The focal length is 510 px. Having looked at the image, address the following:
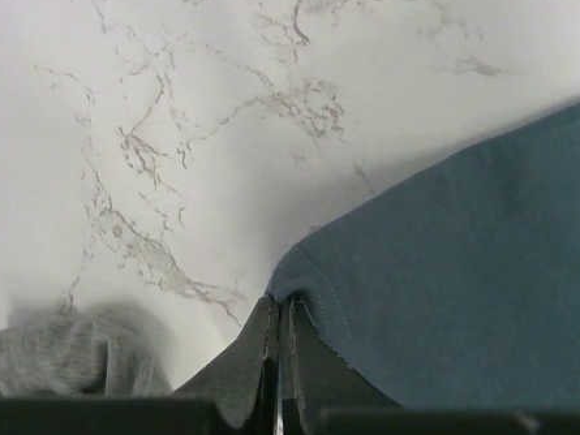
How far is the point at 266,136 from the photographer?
179 millimetres

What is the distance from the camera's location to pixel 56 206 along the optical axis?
0.202 meters

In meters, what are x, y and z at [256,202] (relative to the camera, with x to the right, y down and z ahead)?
(-0.012, -0.005, 0.185)

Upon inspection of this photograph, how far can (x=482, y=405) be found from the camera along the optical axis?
0.593ft

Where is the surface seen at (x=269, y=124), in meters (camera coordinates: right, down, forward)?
(-0.007, -0.032, 0.178)

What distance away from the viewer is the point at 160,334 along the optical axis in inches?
8.03

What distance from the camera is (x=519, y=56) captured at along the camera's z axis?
0.157m

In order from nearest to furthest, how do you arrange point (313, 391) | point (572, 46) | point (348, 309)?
point (313, 391) → point (572, 46) → point (348, 309)

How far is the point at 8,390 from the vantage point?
0.656 ft

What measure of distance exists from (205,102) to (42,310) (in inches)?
4.53

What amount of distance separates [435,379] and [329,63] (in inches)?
4.76

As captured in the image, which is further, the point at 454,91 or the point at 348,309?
the point at 348,309

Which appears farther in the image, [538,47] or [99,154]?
[99,154]

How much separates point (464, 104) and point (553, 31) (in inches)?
1.25

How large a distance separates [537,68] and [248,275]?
11.8 centimetres

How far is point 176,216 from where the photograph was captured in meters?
0.192

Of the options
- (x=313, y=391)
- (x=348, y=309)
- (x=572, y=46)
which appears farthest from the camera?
(x=348, y=309)

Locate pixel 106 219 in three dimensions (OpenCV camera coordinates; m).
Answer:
(-0.072, 0.001, 0.199)

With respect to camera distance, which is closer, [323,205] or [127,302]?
[323,205]

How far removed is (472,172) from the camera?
0.168 metres

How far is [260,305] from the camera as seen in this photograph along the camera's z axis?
138 mm

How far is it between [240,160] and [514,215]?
3.75 inches

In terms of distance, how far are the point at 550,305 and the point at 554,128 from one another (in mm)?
60
